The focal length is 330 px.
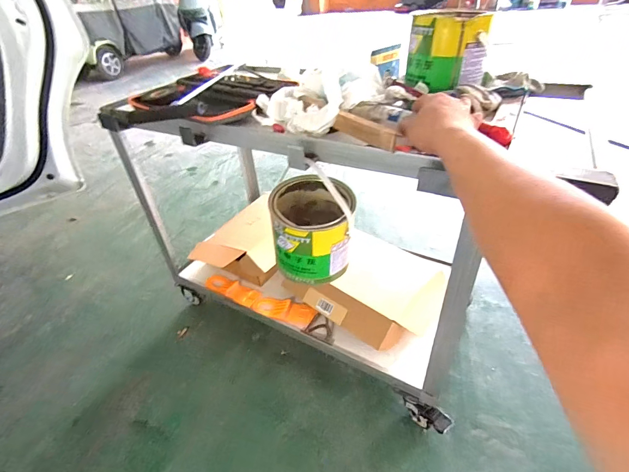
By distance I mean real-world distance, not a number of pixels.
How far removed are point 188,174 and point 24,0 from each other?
1241 millimetres

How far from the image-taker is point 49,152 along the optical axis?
108.8 cm

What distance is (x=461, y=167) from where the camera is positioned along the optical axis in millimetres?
362

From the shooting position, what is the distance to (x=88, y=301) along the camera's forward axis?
1.301 meters

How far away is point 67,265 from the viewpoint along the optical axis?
143.2cm

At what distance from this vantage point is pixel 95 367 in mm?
1047

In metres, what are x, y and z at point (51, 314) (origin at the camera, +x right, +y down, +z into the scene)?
(-0.991, 0.297, 1.258)

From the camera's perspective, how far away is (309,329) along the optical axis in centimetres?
93.1

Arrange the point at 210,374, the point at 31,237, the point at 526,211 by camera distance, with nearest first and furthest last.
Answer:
the point at 526,211 < the point at 210,374 < the point at 31,237

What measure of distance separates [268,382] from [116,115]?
81.7cm

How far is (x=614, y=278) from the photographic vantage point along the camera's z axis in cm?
20.2

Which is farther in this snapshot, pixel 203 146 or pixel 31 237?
pixel 203 146

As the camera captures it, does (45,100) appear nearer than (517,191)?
No

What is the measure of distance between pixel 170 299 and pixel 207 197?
29.81 inches

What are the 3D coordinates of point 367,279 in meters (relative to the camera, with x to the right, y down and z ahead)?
(0.162, 0.135, 1.030)

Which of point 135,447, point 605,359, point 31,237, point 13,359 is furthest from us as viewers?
point 31,237

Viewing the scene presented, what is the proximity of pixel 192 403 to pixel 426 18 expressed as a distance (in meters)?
1.076

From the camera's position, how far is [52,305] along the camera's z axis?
128.7 centimetres

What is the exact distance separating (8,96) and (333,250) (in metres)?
1.002

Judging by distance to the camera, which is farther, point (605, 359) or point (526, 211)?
point (526, 211)

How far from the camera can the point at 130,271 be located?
1.383 m

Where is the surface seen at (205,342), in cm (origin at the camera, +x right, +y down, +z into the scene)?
(-35.4, 34.6, 108.3)

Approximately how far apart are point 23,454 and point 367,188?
1.563 metres
